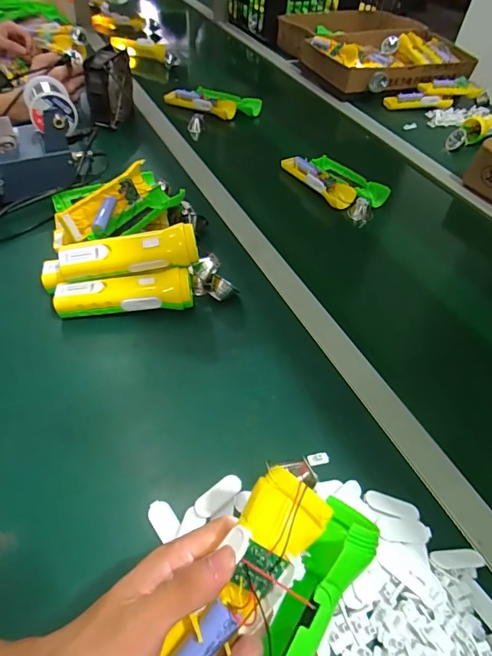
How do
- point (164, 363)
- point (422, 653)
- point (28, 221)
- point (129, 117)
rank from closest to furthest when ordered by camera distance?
point (422, 653) → point (164, 363) → point (28, 221) → point (129, 117)

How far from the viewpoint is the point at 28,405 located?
0.448 m

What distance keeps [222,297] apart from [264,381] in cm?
13.4

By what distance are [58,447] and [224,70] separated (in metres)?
1.729

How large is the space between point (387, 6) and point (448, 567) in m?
1.724

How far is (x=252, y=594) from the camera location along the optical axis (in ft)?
0.762

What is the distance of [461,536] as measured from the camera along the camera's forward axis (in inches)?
14.87

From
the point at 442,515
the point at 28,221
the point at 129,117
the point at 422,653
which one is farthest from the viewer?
the point at 129,117

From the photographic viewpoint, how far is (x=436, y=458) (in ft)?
1.421

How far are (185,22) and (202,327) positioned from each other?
1938mm

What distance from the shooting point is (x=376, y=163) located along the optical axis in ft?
3.804

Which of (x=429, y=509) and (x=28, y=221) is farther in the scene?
(x=28, y=221)

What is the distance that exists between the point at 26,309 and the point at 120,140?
0.482m

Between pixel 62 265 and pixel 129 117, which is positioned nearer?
pixel 62 265

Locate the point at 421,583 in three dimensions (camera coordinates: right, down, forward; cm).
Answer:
(14.3, 20.8, 33.9)

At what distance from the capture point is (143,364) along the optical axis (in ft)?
1.585

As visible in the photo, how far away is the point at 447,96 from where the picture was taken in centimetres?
104.3

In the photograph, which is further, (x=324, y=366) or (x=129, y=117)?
(x=129, y=117)

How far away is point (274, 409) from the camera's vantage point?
0.450 metres

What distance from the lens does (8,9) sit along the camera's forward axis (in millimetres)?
1237

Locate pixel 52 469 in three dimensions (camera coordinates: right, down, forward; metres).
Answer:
(-0.188, 0.138, 0.405)

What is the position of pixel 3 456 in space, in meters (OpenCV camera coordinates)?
(-0.240, 0.127, 0.413)

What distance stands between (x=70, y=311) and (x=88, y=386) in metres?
0.103
